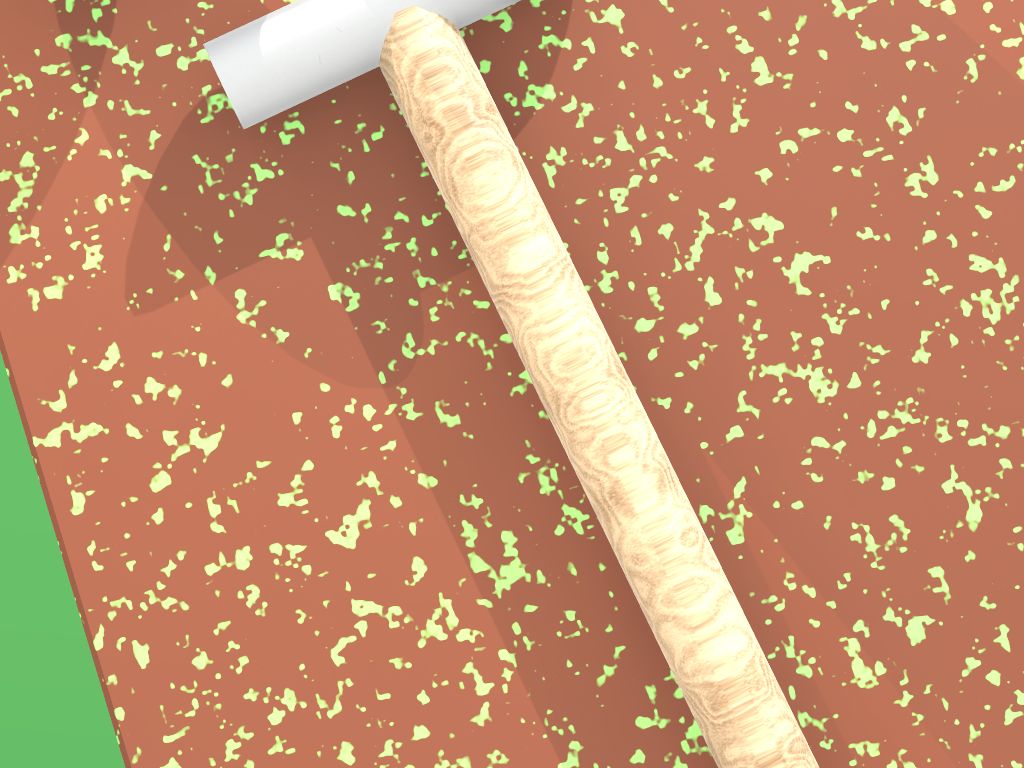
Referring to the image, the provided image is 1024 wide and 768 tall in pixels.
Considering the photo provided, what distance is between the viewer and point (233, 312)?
661mm

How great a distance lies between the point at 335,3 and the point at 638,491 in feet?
0.527

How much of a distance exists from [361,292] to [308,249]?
20mm

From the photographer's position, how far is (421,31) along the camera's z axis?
2.116 feet

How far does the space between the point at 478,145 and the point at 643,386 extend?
0.274 feet

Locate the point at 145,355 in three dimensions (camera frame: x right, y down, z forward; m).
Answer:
(-0.105, -0.008, 0.660)

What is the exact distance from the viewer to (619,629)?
649 millimetres

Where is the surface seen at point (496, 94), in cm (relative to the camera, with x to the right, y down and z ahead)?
(-0.4, -8.4, 66.9)

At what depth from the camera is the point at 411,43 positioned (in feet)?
2.114

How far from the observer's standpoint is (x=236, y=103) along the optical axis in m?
0.645

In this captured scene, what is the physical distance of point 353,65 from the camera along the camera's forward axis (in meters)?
0.650

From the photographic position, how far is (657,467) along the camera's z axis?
63.2 centimetres

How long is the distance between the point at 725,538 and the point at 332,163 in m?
0.156

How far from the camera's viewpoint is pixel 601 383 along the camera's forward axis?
0.633 meters

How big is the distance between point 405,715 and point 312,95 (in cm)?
17.7

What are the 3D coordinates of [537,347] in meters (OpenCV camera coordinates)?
(0.007, -0.010, 0.636)

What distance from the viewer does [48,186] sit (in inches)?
26.21

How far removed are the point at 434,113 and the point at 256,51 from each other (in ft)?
0.172
